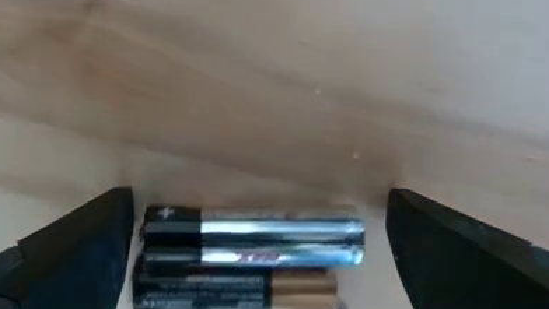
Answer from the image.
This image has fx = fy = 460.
### If you measured straight from point (447, 181) to point (255, 143) with a ruler, what would you get, in millimeters? Reply in plain English.
Somewhere around 47mm.

### please estimate depth for point (388, 175)
Report lengths in millimeters. Reply in plain English.
109mm, roughly.

### camera to point (189, 62) distance pls
Report lengths in millimeters. Reply in plain English.
Somewhere near 91mm.

### Please tell me whether point (447, 181) or point (179, 25) is farther from the camera. Reply in plain English.
That's point (447, 181).

### What's the depth of point (213, 270) in this frame, in millimeters? Reply in plain English.
Somewhere near 105mm.

